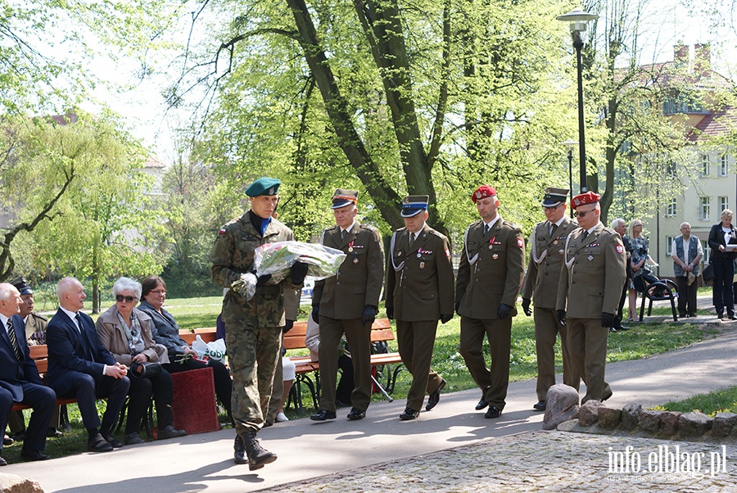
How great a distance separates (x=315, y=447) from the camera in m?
8.00

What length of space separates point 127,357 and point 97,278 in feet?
104

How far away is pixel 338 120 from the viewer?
21766 millimetres

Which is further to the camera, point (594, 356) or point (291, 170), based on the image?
point (291, 170)

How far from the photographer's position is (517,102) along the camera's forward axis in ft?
78.6

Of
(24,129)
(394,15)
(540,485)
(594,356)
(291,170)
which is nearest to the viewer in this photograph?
(540,485)

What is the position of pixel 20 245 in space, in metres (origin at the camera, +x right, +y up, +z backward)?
(-16.81, 0.06, -45.34)

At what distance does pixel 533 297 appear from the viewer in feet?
32.9

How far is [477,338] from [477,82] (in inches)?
556

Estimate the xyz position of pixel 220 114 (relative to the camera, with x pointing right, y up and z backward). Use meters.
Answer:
(-4.26, 3.82, -27.05)

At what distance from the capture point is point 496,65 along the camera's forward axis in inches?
972

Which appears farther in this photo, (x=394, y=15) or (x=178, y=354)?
(x=394, y=15)

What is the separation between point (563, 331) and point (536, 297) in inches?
17.6

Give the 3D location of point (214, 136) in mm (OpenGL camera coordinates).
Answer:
(-4536, 3237, -27547)

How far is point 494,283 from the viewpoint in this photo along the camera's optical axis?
9594 mm

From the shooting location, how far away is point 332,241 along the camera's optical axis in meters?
9.77

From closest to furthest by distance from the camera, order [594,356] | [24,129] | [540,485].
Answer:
[540,485] → [594,356] → [24,129]

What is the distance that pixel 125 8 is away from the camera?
2080 centimetres

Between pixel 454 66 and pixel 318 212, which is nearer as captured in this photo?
pixel 454 66

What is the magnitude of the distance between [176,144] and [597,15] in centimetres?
1617

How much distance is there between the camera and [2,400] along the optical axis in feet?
25.1

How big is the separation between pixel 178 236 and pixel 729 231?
46.1 m

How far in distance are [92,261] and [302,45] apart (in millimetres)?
20901
